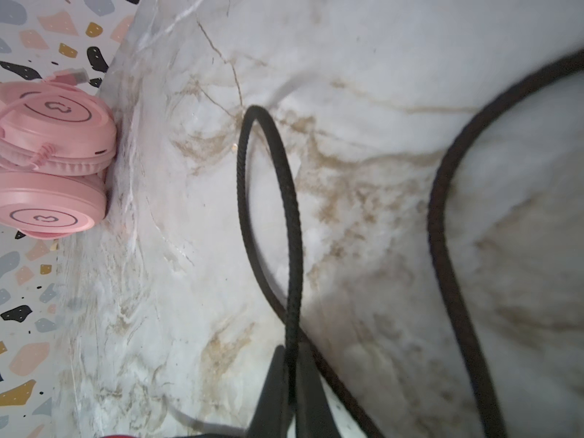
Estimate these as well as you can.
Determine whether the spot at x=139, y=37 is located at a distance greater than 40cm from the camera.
no
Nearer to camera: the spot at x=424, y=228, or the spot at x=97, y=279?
the spot at x=424, y=228
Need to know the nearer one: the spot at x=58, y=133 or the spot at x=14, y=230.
the spot at x=58, y=133
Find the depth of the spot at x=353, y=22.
9.4cm
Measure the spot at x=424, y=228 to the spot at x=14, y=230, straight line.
81.0cm
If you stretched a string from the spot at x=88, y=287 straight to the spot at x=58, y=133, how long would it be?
21.0cm
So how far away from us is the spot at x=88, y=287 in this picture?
34.1cm
